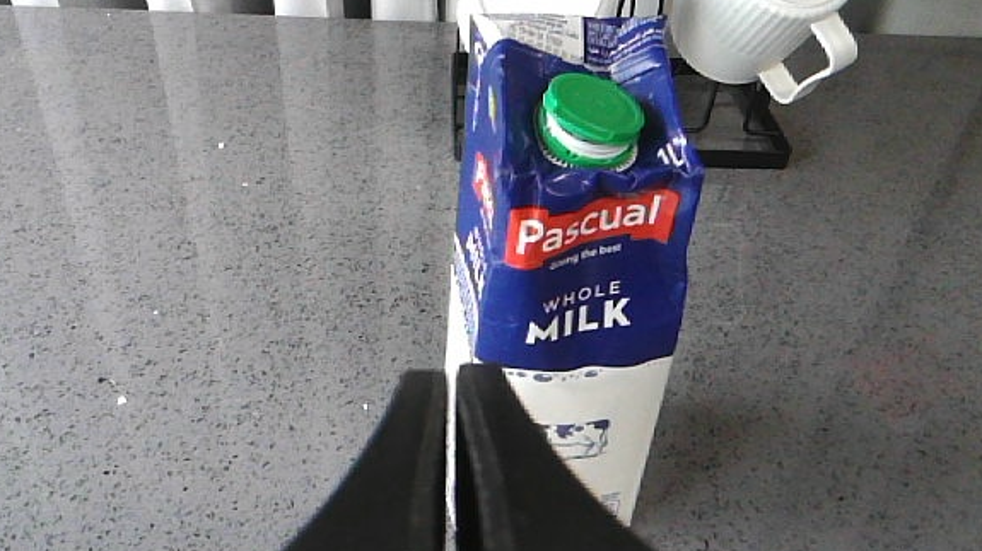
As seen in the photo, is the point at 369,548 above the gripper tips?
No.
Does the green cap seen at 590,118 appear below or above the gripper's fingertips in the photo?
In the photo, the green cap seen at 590,118 is above the gripper's fingertips.
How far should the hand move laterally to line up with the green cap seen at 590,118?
Roughly 3.6 cm to the right for the green cap seen at 590,118.
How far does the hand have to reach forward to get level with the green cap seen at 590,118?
Estimated 13.5 cm.
